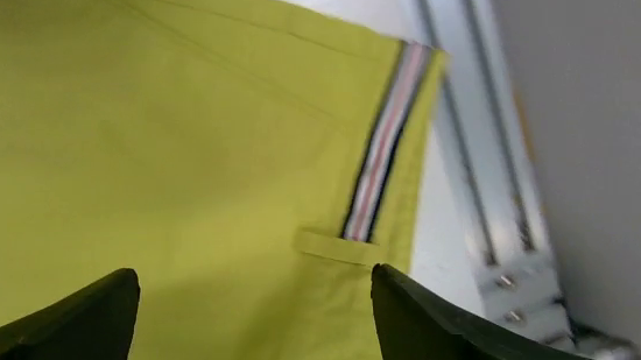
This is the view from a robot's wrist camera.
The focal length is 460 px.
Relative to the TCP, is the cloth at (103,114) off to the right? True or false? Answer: False
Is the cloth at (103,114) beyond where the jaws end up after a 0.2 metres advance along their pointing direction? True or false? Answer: False
